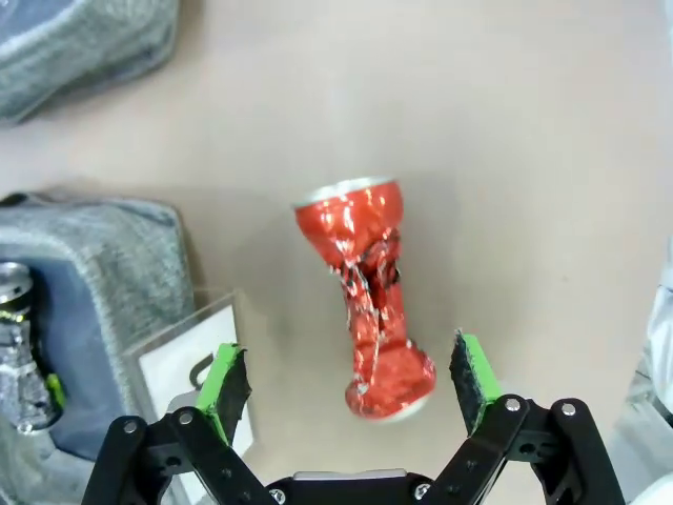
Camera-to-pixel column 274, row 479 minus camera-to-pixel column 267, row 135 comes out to 7.4 cm.
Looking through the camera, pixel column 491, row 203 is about 20.1 cm away.
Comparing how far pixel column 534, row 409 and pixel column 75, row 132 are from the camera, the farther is pixel column 75, row 132.
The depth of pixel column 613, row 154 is 18.7 cm.
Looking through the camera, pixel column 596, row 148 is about 18.7 cm away.
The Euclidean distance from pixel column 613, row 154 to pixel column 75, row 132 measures 34.1 cm.
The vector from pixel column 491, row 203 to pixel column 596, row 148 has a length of 8.0 cm.
